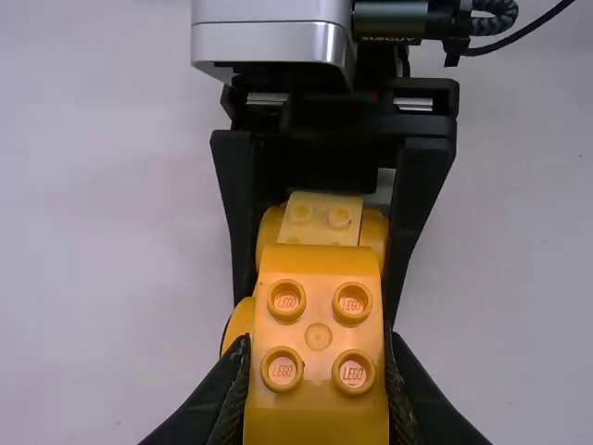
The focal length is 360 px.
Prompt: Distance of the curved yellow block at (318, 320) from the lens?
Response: 0.09 m

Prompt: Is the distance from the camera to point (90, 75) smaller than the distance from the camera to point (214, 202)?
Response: no

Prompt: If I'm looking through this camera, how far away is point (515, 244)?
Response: 0.19 m

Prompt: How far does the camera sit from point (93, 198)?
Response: 0.22 m

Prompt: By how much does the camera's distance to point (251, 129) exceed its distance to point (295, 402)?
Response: 0.07 m

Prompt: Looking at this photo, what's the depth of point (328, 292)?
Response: 0.09 m

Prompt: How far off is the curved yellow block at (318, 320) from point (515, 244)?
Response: 0.15 m

